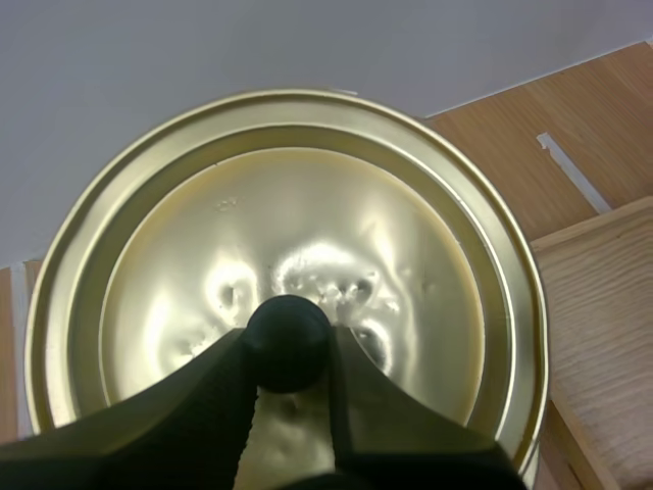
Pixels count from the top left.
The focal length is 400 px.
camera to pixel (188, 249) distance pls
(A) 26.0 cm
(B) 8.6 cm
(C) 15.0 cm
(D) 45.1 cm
C
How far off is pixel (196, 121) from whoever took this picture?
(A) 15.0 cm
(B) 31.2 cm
A
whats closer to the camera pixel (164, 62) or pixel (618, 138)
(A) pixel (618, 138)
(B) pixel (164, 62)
B
